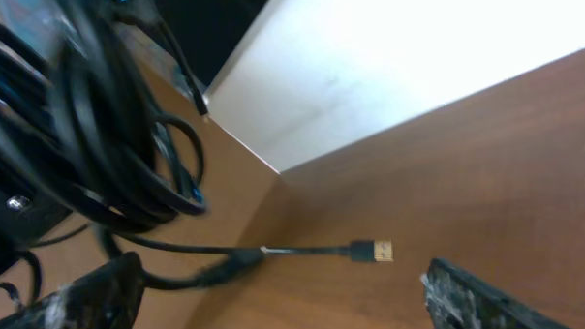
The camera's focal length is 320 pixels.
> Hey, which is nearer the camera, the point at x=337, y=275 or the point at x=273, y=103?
the point at x=337, y=275
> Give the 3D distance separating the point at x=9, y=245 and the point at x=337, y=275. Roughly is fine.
46 cm
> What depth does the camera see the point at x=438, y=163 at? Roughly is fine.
53 cm
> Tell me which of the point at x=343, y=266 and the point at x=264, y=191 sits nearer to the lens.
the point at x=343, y=266
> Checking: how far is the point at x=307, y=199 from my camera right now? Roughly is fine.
84 cm
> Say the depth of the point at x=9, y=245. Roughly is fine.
16 cm
